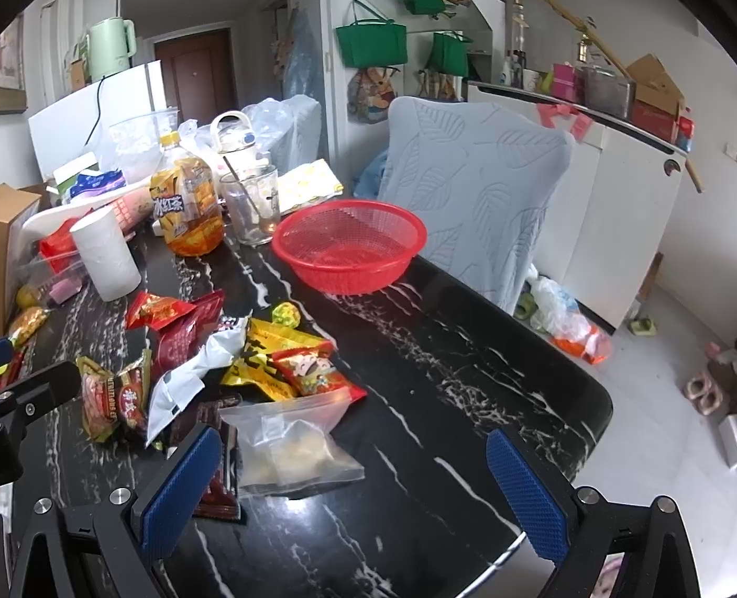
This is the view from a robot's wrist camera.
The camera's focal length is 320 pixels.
Query: I'd like the distance from the camera to the point at <405, 113>. Give it in cm. Return JSON.
Result: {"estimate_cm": 66.5}
Query: quick q: the red basket located at <351, 244> under 64 cm from the cam? Return JSON.
Result: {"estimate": true}
